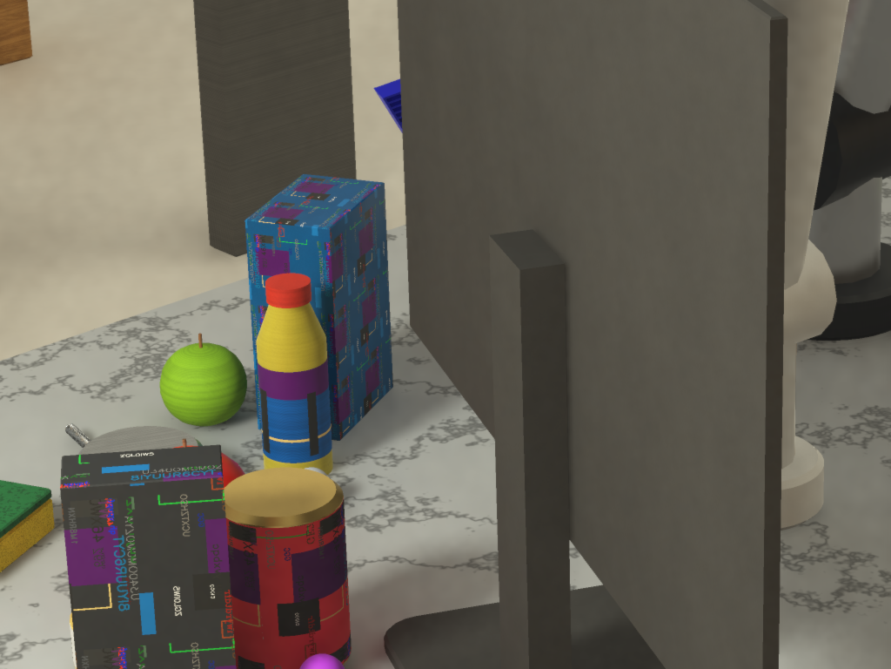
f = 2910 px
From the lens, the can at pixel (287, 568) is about 1.67 m away.
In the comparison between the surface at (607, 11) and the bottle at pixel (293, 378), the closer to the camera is the surface at (607, 11).
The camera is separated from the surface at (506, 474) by 1.62 m.
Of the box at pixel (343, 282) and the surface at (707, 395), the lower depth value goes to the surface at (707, 395).
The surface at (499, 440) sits 1.62 m from the camera.
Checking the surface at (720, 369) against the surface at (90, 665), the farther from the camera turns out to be the surface at (90, 665).
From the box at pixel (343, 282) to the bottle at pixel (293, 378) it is 0.09 m.
